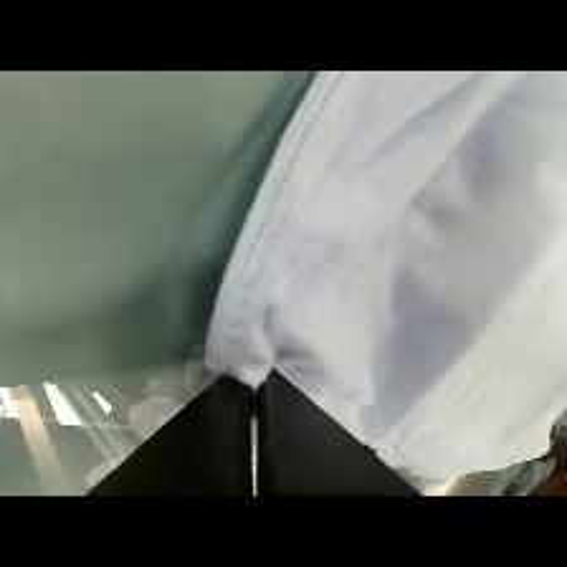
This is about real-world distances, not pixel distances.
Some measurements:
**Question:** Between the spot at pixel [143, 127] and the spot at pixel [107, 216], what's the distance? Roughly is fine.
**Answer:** approx. 18 millimeters

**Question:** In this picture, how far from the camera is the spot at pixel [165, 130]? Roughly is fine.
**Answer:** approx. 114 millimeters

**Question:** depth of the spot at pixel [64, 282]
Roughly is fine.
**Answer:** approx. 118 millimeters

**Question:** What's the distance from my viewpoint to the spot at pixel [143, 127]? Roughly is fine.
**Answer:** approx. 111 millimeters

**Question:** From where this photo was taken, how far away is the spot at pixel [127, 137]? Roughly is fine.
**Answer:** approx. 110 millimeters

